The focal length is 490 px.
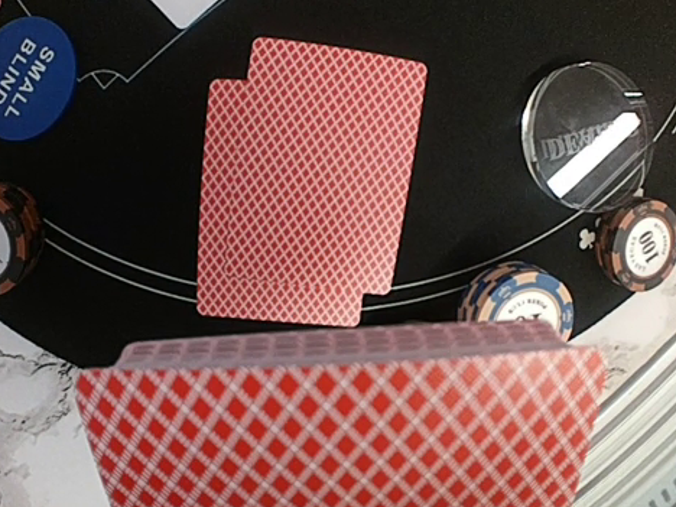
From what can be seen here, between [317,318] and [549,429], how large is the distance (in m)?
0.139

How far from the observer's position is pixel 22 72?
0.151m

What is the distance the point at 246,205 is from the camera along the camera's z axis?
174mm

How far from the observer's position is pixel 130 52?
15.7 centimetres

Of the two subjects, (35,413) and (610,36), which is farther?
(35,413)

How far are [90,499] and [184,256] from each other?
0.141 m

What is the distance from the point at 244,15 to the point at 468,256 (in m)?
0.123

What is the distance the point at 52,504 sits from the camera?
202 millimetres

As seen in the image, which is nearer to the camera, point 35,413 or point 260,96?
point 260,96

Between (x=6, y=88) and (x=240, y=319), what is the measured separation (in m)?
0.131

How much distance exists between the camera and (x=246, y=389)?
4.9cm

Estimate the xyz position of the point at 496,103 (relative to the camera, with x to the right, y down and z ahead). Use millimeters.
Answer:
(59, -57, 172)

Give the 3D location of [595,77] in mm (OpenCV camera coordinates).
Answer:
(101, -71, 166)

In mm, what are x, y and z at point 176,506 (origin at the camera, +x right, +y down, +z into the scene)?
(-20, 31, 52)

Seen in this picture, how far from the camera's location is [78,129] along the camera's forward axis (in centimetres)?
16.2

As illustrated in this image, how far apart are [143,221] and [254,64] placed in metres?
0.070

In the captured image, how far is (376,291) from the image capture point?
185 millimetres

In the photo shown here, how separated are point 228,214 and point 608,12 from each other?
0.176 metres

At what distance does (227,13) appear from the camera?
0.517ft

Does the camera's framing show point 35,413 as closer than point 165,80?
No

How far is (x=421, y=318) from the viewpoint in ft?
0.624
